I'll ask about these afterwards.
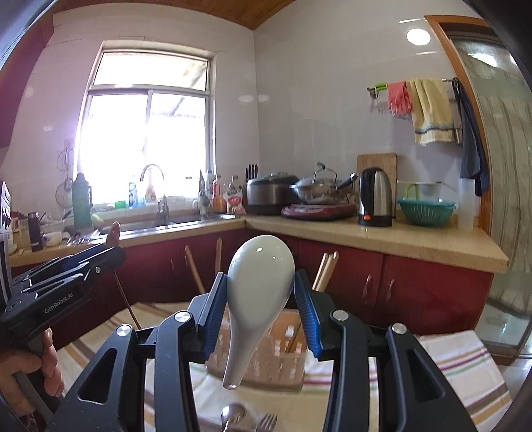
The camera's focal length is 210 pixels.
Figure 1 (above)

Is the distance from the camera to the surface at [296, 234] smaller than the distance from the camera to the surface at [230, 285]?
no
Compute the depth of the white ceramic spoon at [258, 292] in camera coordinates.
approx. 0.106 m
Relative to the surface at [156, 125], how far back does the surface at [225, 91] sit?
approx. 0.199 m
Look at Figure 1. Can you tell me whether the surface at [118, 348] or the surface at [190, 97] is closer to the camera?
the surface at [118, 348]
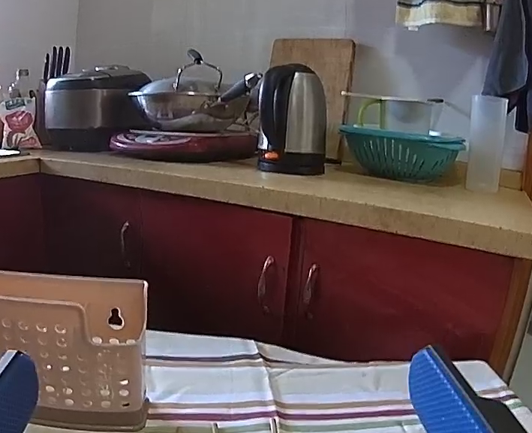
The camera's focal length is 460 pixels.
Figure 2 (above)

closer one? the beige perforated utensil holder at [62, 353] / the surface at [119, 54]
the beige perforated utensil holder at [62, 353]
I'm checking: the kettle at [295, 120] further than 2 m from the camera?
no
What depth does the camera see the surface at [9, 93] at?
approx. 1.282 m
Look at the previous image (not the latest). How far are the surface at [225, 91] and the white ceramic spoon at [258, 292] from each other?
approx. 1.883 m
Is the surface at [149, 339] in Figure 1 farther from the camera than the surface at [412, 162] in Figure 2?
no
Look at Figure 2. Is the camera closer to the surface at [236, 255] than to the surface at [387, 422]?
no
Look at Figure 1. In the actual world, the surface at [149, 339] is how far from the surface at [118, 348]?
approx. 0.014 m
